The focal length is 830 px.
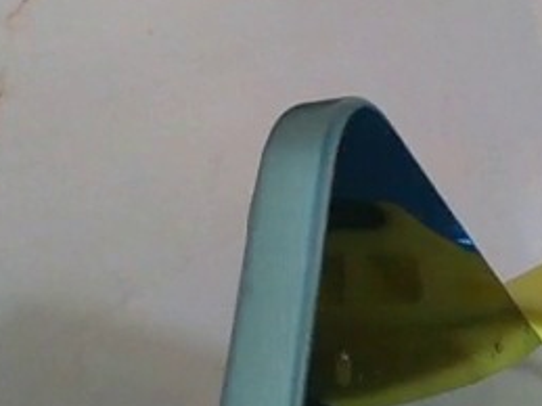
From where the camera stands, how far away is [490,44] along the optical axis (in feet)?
1.10

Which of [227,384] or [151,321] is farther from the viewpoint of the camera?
[151,321]

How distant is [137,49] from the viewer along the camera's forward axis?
19.8 centimetres

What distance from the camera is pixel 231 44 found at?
0.22m

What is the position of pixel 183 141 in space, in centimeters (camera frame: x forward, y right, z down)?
(20.5, -2.1, -1.5)

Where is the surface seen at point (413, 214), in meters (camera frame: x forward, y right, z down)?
(0.094, 0.016, 0.001)

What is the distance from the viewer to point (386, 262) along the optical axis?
3.47 inches

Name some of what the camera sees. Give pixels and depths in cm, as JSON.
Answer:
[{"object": "phone", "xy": [277, 346], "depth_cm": 6.6}]

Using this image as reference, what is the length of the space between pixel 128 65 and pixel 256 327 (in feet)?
0.46

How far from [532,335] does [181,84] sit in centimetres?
11.0

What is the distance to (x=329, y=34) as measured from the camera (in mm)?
255

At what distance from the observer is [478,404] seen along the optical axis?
116 mm

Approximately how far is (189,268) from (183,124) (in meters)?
0.04

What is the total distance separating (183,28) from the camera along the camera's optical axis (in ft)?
0.69

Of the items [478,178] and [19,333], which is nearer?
[19,333]

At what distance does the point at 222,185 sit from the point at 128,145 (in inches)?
1.20

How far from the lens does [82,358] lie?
0.18 meters

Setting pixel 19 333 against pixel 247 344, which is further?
pixel 19 333
